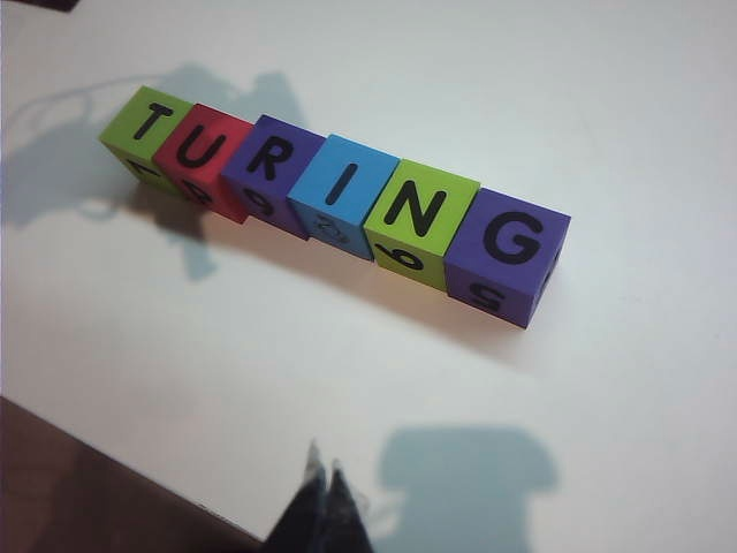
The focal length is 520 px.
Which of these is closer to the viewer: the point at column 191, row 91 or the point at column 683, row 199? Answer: The point at column 683, row 199.
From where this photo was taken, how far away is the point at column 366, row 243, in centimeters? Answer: Around 31.7 centimetres.
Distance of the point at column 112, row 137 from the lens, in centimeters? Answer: Around 35.7 centimetres.
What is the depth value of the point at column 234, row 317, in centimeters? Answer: Around 34.1 centimetres.
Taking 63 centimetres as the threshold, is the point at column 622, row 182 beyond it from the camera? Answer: Nope.
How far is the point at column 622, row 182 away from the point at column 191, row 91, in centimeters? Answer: Around 33.9 centimetres.
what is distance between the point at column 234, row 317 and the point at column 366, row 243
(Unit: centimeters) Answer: Around 10.1 centimetres.
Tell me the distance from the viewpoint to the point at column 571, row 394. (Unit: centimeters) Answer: Around 28.5 centimetres.
